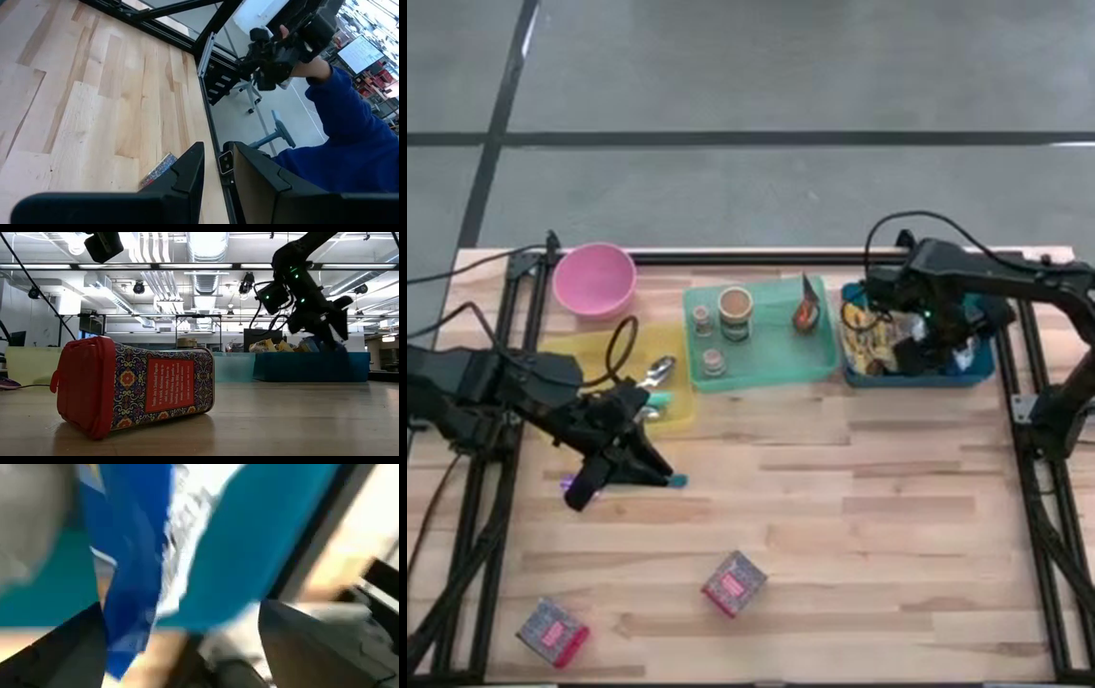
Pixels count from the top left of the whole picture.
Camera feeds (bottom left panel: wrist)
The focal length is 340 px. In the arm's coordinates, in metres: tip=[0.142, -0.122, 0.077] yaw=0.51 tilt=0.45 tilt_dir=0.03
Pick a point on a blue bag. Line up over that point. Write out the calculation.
Blue bag: pixel (134, 503)
Spot straight below the gripper: (116, 517)
Gap right in the picture ≈ -0.019 m (measured in the arm's xy plane; from this camera angle, the point appears right of the landing spot)
Gap up in the picture ≈ 0.042 m
Picture right, in the arm's axes = (cos(yaw), sin(yaw)) = (cos(0.51), sin(0.51)) = (0.873, 0.488)
Picture up, in the arm's axes = (-sin(yaw), cos(yaw)) = (-0.488, 0.873)
Move = gap right × picture right + gap up × picture up = -0.019 × (0.873, 0.488) + 0.042 × (-0.488, 0.873) = (-0.037, 0.027) m
New position = tip + move = (0.142, -0.122) + (-0.037, 0.027) = (0.105, -0.095) m
Distance to move = √((-0.037)² + 0.027²) = 0.046 m
Lined up before moving (within 0.02 m)? 0.046 ≥ 0.02, so no
